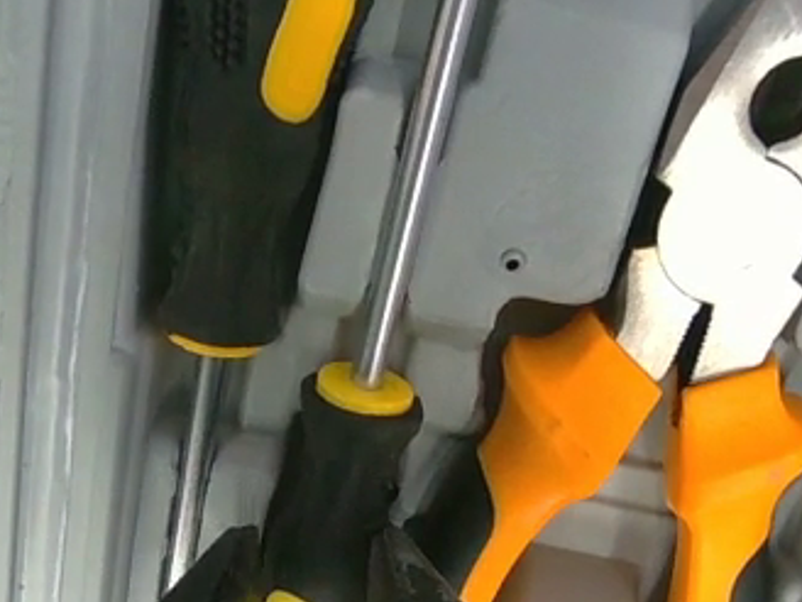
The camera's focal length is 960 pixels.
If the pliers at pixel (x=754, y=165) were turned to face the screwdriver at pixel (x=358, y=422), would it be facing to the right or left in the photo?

left

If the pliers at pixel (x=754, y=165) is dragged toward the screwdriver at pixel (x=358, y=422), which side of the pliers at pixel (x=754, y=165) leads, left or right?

left

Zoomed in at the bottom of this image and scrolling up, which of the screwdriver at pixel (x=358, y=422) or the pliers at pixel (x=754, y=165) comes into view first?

the screwdriver

